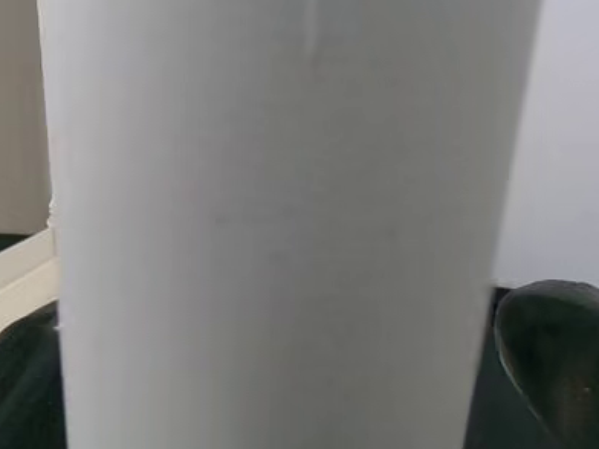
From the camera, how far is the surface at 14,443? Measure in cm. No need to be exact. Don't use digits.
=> Six centimetres
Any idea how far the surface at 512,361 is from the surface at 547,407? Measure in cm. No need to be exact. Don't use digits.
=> One centimetre
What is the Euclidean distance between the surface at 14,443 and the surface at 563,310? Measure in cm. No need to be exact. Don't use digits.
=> Seven centimetres
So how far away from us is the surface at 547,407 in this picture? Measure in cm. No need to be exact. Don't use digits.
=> Eight centimetres
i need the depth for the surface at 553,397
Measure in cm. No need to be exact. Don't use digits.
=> Eight centimetres
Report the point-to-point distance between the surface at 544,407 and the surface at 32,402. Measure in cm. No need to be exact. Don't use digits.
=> Seven centimetres
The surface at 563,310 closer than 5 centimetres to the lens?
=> No
